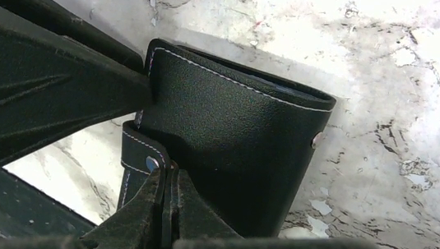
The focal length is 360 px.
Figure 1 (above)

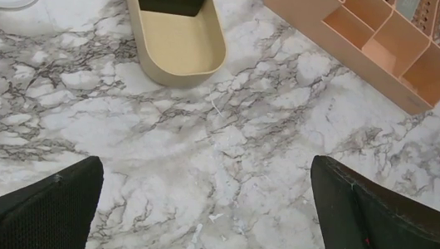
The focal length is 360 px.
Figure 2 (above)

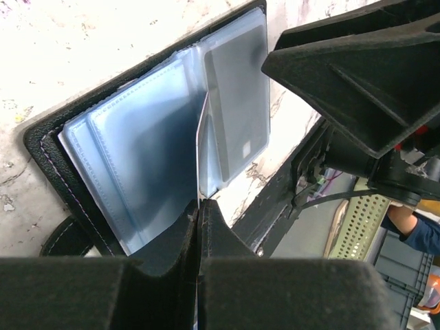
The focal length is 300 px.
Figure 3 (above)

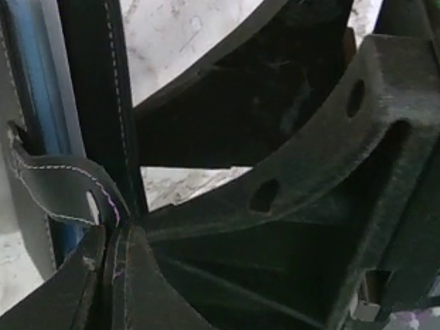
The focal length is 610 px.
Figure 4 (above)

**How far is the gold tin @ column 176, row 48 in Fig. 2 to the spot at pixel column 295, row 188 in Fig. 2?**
23.8cm

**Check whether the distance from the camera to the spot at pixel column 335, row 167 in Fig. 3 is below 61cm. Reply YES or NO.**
YES

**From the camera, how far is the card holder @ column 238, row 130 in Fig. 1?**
13.8cm

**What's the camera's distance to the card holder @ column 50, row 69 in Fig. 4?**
17.6cm

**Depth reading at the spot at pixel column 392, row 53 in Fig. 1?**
12.5cm

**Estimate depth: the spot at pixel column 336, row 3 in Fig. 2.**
48.6cm

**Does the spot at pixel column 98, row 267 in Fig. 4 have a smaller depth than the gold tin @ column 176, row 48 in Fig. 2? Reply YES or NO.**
YES

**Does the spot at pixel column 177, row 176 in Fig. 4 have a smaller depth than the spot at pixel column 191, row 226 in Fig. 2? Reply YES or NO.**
YES

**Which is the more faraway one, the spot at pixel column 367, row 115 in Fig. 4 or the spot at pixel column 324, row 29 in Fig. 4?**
the spot at pixel column 324, row 29 in Fig. 4

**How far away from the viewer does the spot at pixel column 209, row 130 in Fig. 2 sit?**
44.4cm

